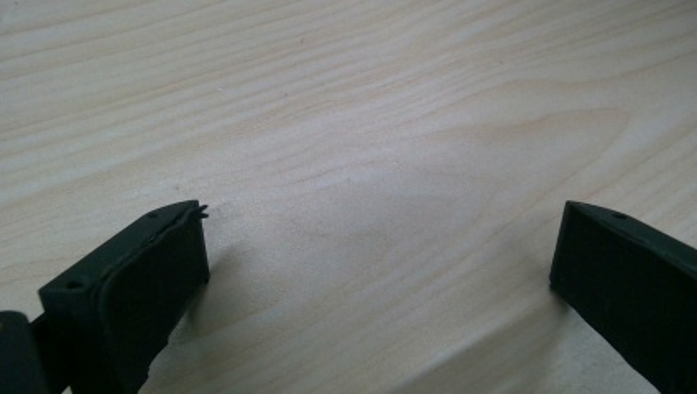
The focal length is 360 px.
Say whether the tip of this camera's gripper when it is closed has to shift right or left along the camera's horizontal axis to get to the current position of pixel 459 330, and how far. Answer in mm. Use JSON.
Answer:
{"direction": "right", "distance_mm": 19}

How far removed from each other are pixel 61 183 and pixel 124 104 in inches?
1.30

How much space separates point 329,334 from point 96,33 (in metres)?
0.146

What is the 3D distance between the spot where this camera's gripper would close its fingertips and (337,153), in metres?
0.025

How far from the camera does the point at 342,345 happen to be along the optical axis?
3.50 inches

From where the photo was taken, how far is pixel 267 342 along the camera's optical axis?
8.9 centimetres

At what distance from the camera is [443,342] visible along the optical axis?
0.089 metres

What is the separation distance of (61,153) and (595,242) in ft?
0.495

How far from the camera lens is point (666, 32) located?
0.452ft

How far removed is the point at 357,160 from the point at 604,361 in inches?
3.29

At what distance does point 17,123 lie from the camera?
120 mm

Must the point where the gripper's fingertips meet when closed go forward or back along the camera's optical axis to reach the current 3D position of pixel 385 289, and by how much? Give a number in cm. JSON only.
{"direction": "back", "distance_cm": 1.9}

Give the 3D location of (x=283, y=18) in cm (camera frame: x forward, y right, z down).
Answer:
(14.2, -2.6, -7.1)

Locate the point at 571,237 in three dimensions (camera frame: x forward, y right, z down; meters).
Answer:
(0.077, 0.048, 0.009)

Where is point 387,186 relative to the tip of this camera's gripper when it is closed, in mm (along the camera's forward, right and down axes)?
(-5, 2, -11)

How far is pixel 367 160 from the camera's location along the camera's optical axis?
0.369 feet

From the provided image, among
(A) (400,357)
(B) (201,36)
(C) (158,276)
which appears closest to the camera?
(C) (158,276)

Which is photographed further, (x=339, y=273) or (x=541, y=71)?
(x=541, y=71)

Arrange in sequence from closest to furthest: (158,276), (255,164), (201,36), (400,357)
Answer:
(158,276) < (400,357) < (255,164) < (201,36)

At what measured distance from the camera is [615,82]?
12.6 cm

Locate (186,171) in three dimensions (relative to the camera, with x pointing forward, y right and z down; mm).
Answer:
(111, -51, -8)

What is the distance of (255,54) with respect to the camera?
0.133 m

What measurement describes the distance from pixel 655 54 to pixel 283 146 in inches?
5.57

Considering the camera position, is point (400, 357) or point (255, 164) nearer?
point (400, 357)

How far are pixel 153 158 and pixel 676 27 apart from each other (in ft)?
0.654

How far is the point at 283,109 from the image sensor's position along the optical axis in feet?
0.399

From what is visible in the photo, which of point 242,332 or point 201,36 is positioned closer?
point 242,332
